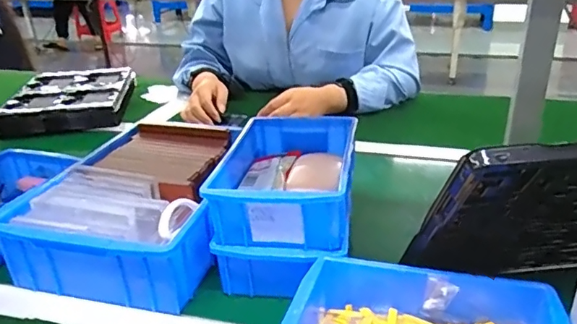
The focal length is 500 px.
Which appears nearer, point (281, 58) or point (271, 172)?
point (271, 172)

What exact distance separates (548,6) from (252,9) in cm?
61.0

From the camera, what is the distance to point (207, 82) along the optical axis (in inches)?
38.65

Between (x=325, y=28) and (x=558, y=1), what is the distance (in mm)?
493

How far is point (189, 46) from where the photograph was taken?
1146 mm

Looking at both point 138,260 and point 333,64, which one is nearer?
point 138,260

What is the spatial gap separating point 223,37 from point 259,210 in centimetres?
73.9

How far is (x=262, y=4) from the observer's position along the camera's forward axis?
1.072 meters

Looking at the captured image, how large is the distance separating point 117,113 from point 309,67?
1.296ft

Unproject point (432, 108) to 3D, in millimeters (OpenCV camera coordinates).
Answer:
(292, -109, 1008)

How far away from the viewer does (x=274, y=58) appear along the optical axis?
3.527ft

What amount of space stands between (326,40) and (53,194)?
2.160ft

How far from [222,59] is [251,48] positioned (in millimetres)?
104

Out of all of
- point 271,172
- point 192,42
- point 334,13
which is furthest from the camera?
point 192,42

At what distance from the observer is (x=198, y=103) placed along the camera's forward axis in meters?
0.911

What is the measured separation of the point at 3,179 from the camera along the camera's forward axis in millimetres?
698

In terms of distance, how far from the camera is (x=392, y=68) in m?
1.007

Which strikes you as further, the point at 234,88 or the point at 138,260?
the point at 234,88

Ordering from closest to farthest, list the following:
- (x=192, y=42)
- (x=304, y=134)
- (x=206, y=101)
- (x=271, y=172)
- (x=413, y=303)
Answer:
(x=413, y=303) → (x=271, y=172) → (x=304, y=134) → (x=206, y=101) → (x=192, y=42)

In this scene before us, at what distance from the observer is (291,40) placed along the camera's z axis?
106.2cm

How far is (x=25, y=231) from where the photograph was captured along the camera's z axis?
490mm

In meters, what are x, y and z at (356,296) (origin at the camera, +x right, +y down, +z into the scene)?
(0.063, 0.123, 0.458)

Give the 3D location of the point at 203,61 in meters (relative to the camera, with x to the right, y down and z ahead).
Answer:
(-0.192, -0.227, 1.141)
